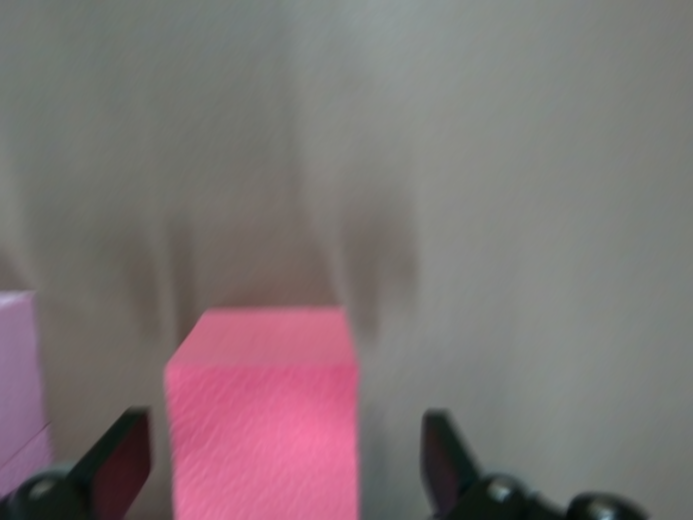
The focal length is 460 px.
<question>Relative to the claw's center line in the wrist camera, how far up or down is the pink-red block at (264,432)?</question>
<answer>up by 1.3 cm</answer>
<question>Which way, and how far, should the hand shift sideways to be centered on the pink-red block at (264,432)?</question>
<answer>left by 0.5 cm</answer>
